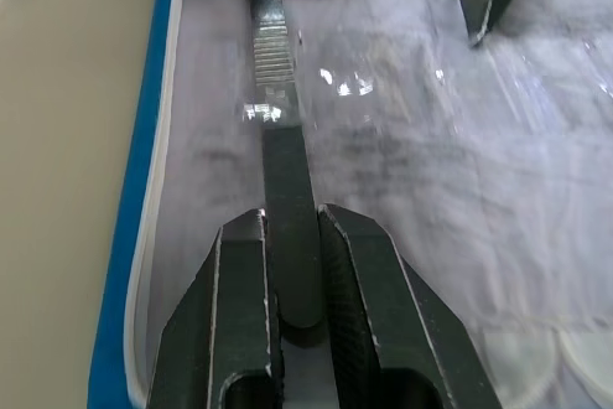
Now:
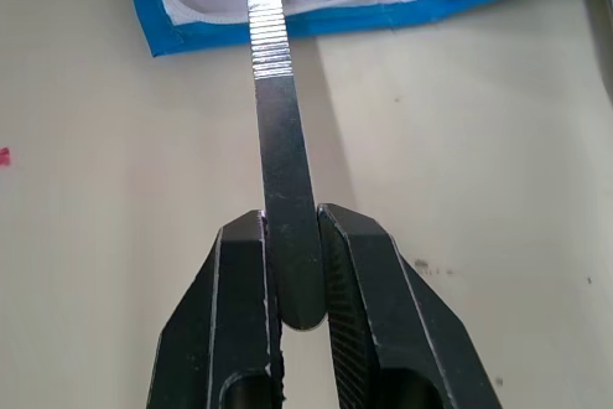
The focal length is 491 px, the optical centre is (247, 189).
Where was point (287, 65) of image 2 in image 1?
moved
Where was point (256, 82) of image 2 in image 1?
moved
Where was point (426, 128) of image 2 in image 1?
out of view
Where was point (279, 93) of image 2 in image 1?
moved
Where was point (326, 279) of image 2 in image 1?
on the gripper
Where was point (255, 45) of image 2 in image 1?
moved
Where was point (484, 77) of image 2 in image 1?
out of view
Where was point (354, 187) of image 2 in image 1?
out of view
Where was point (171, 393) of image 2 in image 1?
on the gripper
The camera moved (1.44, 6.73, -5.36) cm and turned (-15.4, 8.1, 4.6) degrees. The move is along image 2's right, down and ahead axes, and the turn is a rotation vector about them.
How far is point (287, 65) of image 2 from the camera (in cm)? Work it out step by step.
In image 1: it moved, so can't triangulate
Depth ~ 11.5 cm
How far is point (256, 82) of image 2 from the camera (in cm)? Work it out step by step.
In image 1: it moved, so can't triangulate
Depth ~ 11.3 cm
